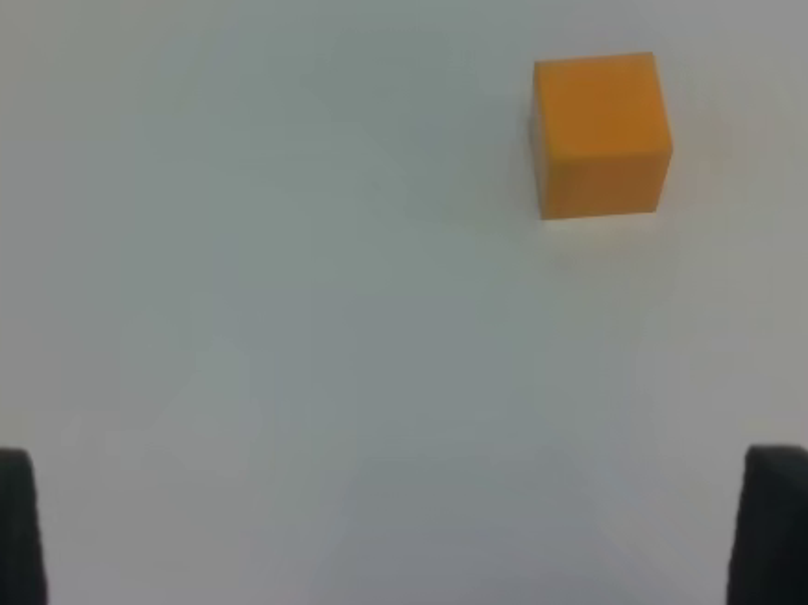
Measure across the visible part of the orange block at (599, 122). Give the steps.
Actual span ~ 5.3 cm
Opposite edges: (594, 59), (608, 213)
Apparent span = sqrt((608 - 594)**2 + (213 - 59)**2) = 155 px
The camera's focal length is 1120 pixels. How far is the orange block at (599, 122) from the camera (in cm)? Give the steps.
Depth = focal length * actual span / apparent span = 1120 * 5.3 / 155 = 38.3 cm
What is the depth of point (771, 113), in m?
0.410
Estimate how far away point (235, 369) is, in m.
0.377
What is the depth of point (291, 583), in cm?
34.1
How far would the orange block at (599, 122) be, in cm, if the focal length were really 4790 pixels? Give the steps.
Depth = focal length * actual span / apparent span = 4790 * 5.3 / 155 = 163.8 cm
